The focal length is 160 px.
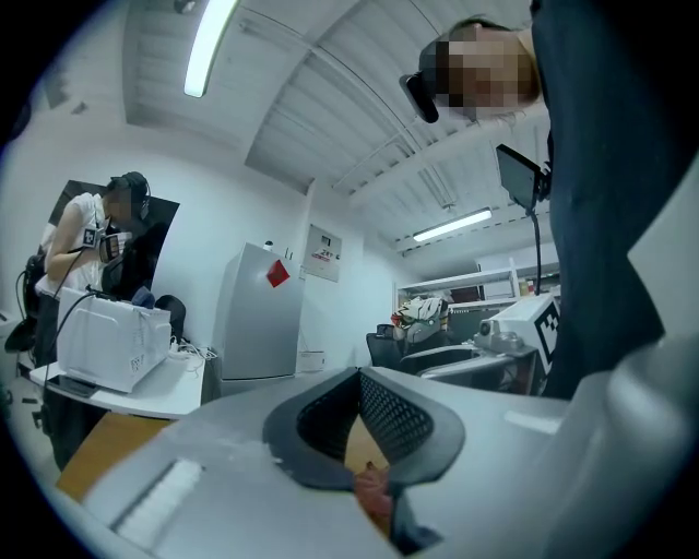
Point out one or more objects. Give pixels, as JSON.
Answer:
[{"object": "cloth", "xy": [371, 490]}]

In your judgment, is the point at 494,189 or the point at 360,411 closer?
the point at 360,411

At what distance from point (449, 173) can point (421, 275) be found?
82.58 inches

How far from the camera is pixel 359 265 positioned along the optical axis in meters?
2.215

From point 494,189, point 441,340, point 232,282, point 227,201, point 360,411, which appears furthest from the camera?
point 494,189

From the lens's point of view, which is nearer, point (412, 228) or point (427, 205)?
point (427, 205)

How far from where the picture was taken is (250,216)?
1522 mm

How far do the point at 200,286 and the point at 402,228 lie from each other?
2.878 metres

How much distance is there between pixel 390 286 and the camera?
8.594ft

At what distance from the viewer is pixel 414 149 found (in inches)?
55.11

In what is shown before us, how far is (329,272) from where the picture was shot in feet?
6.076

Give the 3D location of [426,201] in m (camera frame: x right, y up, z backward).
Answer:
(1.074, 1.177, -2.131)

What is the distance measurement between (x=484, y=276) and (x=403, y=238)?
154.2cm

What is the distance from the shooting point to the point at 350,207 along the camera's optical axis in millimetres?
2319

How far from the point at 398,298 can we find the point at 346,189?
1.857 m

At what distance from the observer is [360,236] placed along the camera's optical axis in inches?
92.71

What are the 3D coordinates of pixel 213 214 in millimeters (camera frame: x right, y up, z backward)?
(-1366, 669, -1269)

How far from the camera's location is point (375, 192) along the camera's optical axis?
6.413ft
